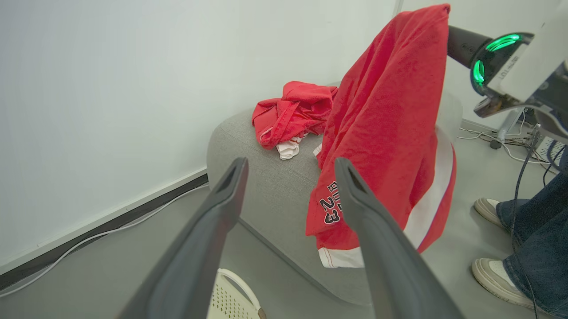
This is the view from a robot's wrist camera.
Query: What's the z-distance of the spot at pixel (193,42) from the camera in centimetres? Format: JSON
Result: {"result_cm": 56.3}
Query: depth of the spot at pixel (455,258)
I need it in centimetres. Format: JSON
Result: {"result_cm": 60.1}
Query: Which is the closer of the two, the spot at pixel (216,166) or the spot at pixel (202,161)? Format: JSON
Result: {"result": "spot at pixel (216,166)"}
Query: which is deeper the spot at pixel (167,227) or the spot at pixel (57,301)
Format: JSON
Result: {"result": "spot at pixel (167,227)"}
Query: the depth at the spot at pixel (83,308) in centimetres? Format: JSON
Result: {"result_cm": 42.2}
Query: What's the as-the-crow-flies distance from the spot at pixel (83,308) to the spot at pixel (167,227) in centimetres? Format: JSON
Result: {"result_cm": 24.0}
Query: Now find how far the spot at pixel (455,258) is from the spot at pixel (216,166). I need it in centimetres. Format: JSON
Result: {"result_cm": 71.8}
